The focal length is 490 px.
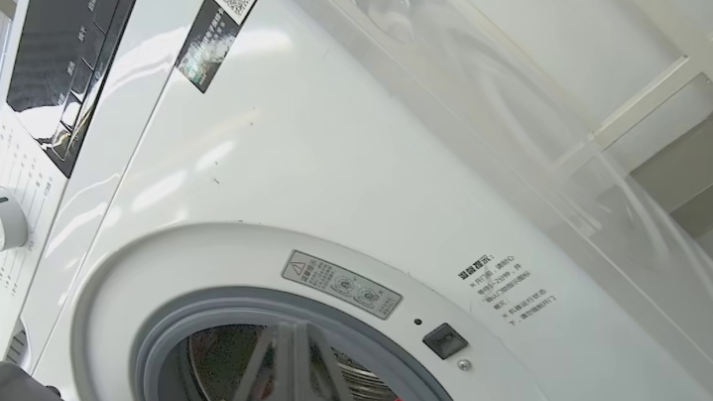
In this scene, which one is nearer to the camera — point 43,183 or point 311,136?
point 311,136

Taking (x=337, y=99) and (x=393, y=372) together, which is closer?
(x=337, y=99)

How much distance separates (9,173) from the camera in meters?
0.349

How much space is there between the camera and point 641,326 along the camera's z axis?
27.2cm

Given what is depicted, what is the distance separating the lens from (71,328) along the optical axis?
390 millimetres

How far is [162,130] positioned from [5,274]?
0.239 metres

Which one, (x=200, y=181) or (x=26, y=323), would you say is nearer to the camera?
(x=200, y=181)

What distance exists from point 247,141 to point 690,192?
1024mm

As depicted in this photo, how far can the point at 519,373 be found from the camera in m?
0.315

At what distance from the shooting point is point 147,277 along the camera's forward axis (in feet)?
1.214

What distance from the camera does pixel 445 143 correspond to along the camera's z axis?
0.267 meters

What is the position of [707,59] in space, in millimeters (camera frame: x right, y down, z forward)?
(645, -254, 1063)

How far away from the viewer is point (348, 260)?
0.321 metres

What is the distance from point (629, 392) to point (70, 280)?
401 mm

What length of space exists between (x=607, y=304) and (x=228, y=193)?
0.727 ft

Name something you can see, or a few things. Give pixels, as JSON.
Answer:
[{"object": "grey rubber ring", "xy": [229, 308]}]

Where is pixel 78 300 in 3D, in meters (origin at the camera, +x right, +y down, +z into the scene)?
(-0.234, 0.080, 0.375)

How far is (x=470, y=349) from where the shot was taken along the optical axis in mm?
320
